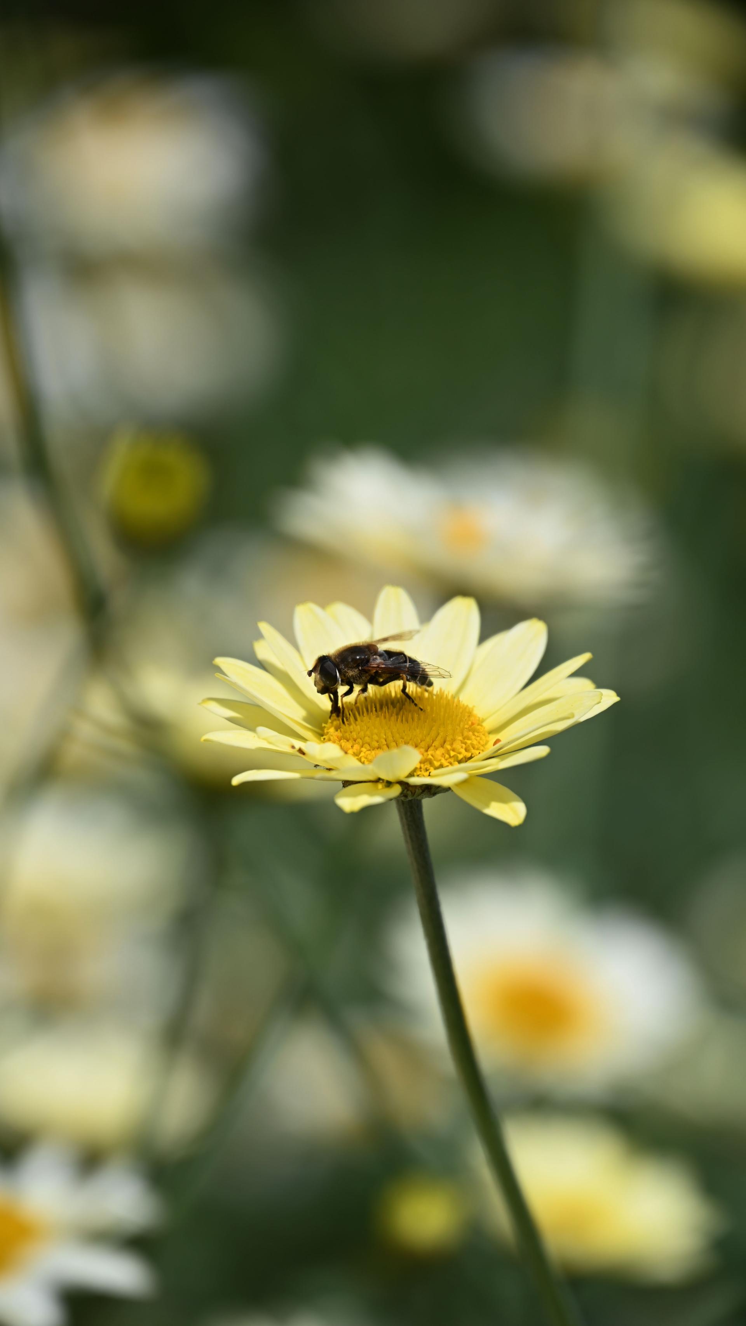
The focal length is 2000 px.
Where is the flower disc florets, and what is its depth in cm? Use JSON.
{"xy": [411, 728], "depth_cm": 17.1}
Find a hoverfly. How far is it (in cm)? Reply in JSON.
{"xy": [370, 670], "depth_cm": 18.0}
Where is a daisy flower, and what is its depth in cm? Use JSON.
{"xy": [394, 725], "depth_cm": 17.2}
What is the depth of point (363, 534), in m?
0.249
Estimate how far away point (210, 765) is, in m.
0.229
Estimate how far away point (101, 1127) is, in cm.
26.1
